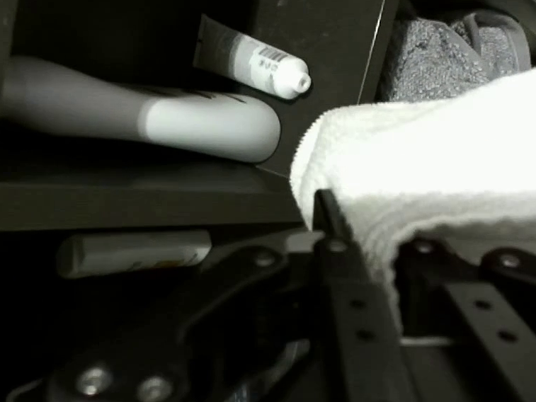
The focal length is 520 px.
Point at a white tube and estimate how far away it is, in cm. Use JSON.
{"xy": [234, 56], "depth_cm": 40.9}
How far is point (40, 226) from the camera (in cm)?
21.6
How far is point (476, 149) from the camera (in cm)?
14.5
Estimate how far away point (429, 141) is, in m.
0.150
